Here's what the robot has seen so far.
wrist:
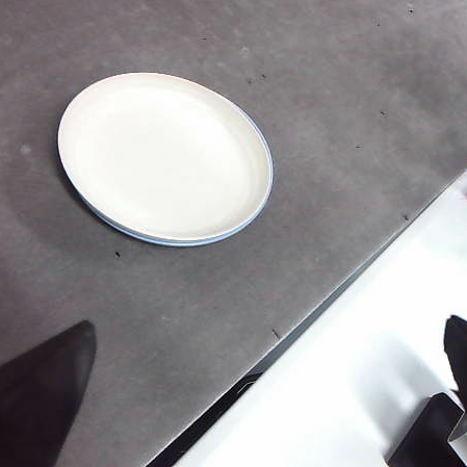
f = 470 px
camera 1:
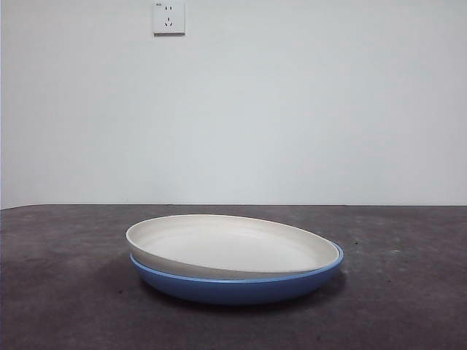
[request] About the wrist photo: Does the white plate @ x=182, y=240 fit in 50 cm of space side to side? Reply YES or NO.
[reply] YES
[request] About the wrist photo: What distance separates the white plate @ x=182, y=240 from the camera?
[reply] about 43.4 cm
